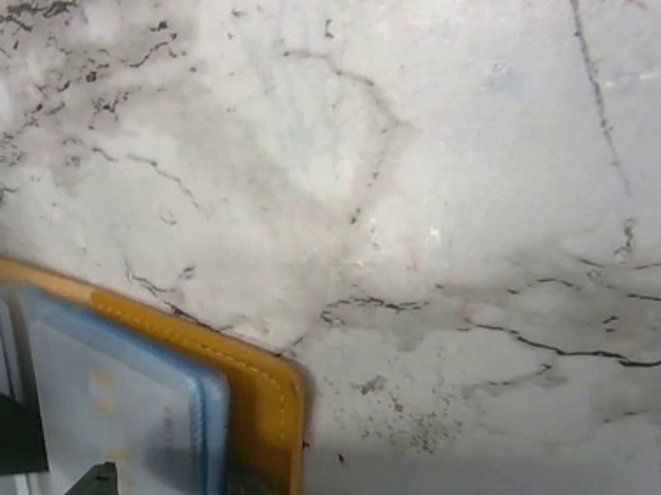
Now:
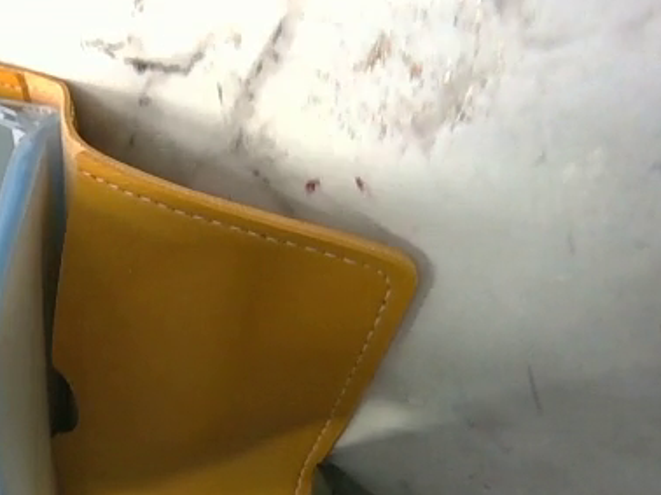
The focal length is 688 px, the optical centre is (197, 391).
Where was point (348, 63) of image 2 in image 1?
[349, 382]
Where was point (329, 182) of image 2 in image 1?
[317, 448]
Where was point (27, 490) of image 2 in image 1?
moved
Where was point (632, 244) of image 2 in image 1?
out of view
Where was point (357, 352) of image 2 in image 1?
moved
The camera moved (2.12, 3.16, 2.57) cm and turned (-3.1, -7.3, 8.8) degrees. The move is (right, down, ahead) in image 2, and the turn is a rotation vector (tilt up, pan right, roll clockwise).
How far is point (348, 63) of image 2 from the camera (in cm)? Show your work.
In image 1: (349, 382)
Lens distortion: small
With the camera's turn undone = (349, 382) rotated by (3.1, 7.3, -8.8) degrees = (438, 313)
Shift in y = 313 - 63 = 250 px
Pixels from centre = 313 - 391 = -78 px
Depth = (focal length * move down - pixels from centre * move ahead) / shift = (688 * 3.16 - (-78) * 2.57) / 250 = (2174.08 - (-200.46)) / 250 = 2374.54 / 250 = 9.5 cm
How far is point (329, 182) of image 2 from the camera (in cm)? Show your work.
In image 1: (317, 448)
Lens distortion: small
With the camera's turn undone = (317, 448) rotated by (3.1, 7.3, -8.8) degrees = (414, 386)
Shift in y = 386 - 182 = 204 px
Pixels from centre = 386 - 391 = -5 px
Depth = (focal length * move down - pixels from centre * move ahead) / shift = (688 * 3.16 - (-5) * 2.57) / 204 = (2174.08 - (-12.85)) / 204 = 2186.93 / 204 = 10.7 cm
